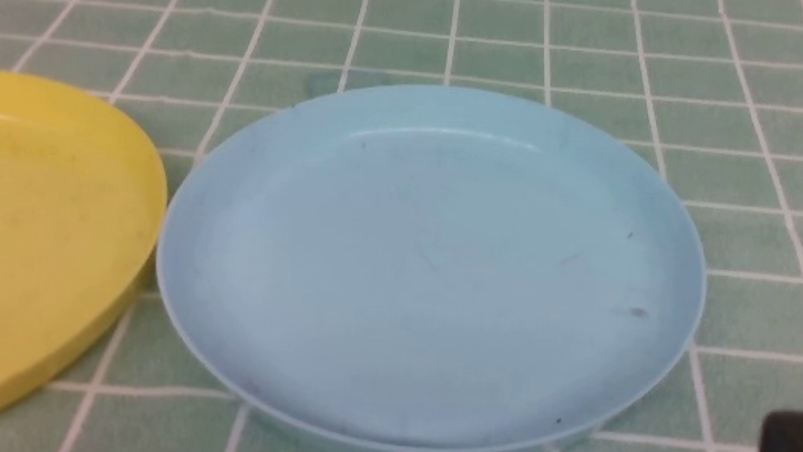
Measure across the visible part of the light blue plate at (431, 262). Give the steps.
Physical size ≈ 19.0 cm
Opposite edges: (157, 276), (705, 264)
Size in pixels = √((705 − 157)² + (276 − 264)²) = 548 px
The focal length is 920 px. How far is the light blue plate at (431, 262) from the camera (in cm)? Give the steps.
Distance from the camera = focal length × physical size ÷ size in pixels = 920 × 19.0 ÷ 548 = 31.9 cm
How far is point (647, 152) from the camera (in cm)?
41.6
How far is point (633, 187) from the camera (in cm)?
37.2
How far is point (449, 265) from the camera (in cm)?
34.2
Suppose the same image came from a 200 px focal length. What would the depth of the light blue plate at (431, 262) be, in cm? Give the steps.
Distance from the camera = focal length × physical size ÷ size in pixels = 200 × 19.0 ÷ 548 = 6.9 cm
